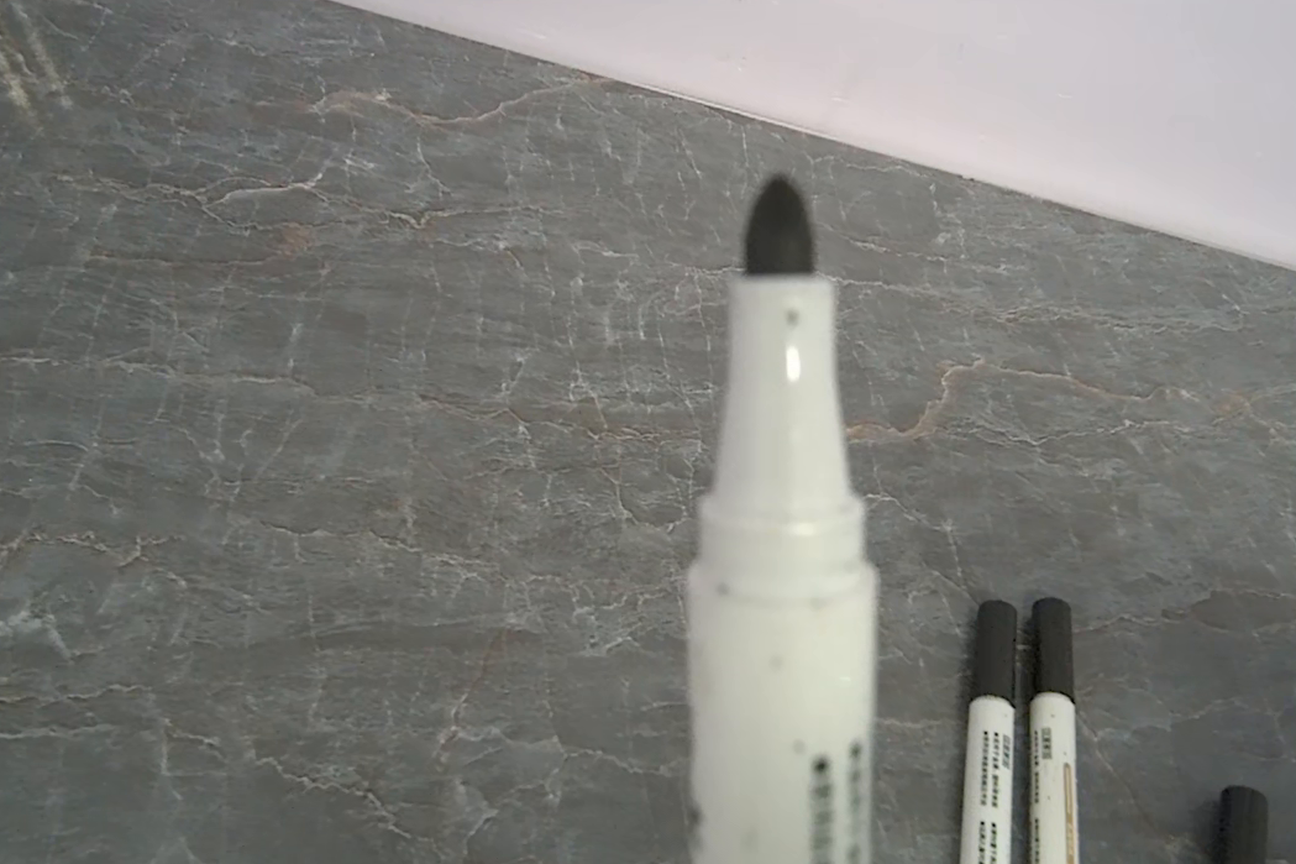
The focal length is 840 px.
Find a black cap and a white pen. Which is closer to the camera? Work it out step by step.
Black cap: pixel (1049, 618), depth ≈ 28.4 cm
White pen: pixel (785, 587), depth ≈ 5.5 cm
Comparison: 5.5 < 28.4
Closer: white pen
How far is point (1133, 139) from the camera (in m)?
0.433
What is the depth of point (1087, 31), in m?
0.403
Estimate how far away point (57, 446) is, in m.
0.262
